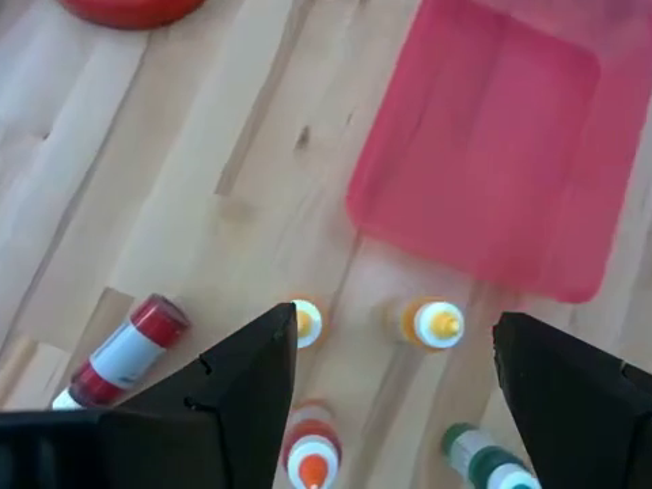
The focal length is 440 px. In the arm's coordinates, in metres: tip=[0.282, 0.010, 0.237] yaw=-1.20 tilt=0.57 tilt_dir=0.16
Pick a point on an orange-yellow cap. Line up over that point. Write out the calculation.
Orange-yellow cap: at (313, 466)
Spot straight below the gripper: (334, 335)
Offset right in the image ≈ -0.017 m
Offset up in the image ≈ -0.071 m
Image right, in the arm's axes = (cos(yaw), sin(yaw)) = (cos(-1.20), sin(-1.20)) = (0.362, -0.932)
Image up, in the arm's axes = (-sin(yaw), cos(yaw)) = (0.932, 0.362)
Move = offset right · image right + offset up · image up = -0.017 · (0.362, -0.932) + (-0.071) · (0.932, 0.362) = (-0.072, -0.010) m
New position = tip + move = (0.282, 0.010) + (-0.072, -0.010) = (0.210, 0.000) m
Length of the move = √((-0.072)² + (-0.010)²) = 0.073 m
Already lined up (within 0.02 m)? 0.073 ≥ 0.02, so no
